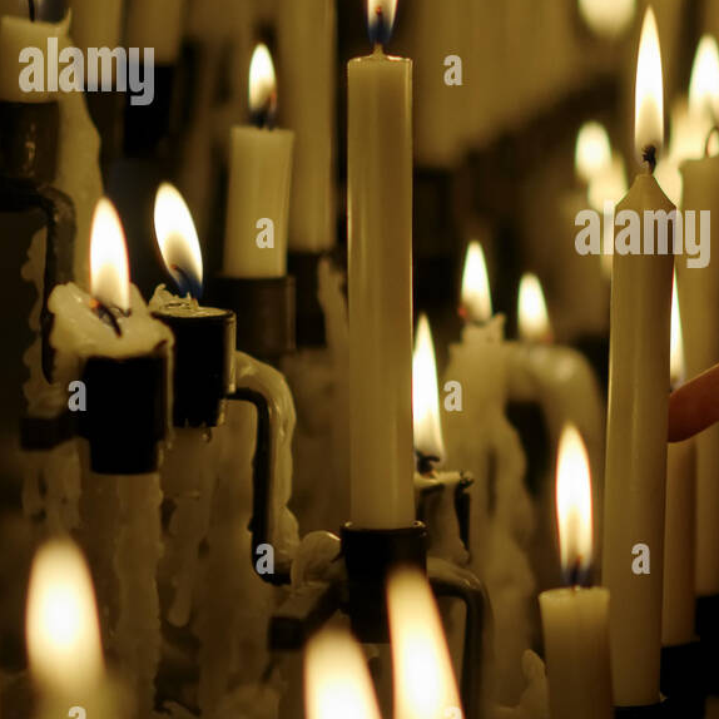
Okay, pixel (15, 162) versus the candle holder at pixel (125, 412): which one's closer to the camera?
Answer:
It's the candle holder at pixel (125, 412).
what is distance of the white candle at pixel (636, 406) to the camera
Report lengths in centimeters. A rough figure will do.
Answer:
Approximately 69 centimetres.
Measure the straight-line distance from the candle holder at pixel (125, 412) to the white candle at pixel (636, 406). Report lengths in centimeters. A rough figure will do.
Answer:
Just about 15 centimetres.
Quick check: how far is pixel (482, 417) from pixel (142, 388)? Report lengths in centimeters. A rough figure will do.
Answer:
31 centimetres
